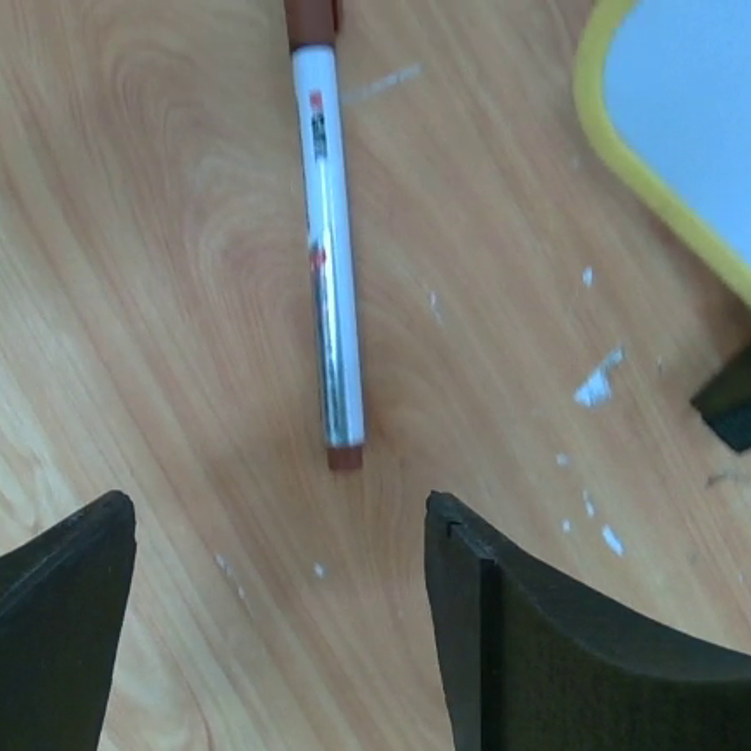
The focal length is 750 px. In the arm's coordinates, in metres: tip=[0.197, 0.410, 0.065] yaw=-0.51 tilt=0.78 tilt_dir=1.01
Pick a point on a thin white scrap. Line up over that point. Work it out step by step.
Thin white scrap: at (592, 393)
Where the gripper would land: (278, 470)
Error right in the picture ≈ 0.081 m
Error up in the picture ≈ 0.020 m
Picture right, in the arm's axes = (cos(yaw), sin(yaw)) = (cos(-0.51), sin(-0.51)) = (0.873, -0.488)
Picture up, in the arm's axes = (-sin(yaw), cos(yaw)) = (0.488, 0.873)
Move = error right × picture right + error up × picture up = 0.081 × (0.873, -0.488) + 0.020 × (0.488, 0.873) = (0.080, -0.022) m
Target = tip + move = (0.197, 0.410) + (0.080, -0.022) = (0.277, 0.388) m
Length of the move = √(0.080² + (-0.022)²) = 0.083 m
Lined up before the move (within 0.02 m)? 0.083 ≥ 0.02, so no
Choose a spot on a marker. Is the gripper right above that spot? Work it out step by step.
Marker: at (327, 276)
Where the gripper would land: (278, 470)
Error right in the picture ≈ 0.012 m
Error up in the picture ≈ 0.049 m
Picture right, in the arm's axes = (cos(yaw), sin(yaw)) = (cos(-0.51), sin(-0.51)) = (0.873, -0.488)
Picture up, in the arm's axes = (-sin(yaw), cos(yaw)) = (0.488, 0.873)
Move = error right × picture right + error up × picture up = 0.012 × (0.873, -0.488) + 0.049 × (0.488, 0.873) = (0.034, 0.037) m
Target = tip + move = (0.197, 0.410) + (0.034, 0.037) = (0.231, 0.447) m
Length of the move = √(0.034² + 0.037²) = 0.050 m
Lined up (within 0.02 m)? 0.050 ≥ 0.02, so no
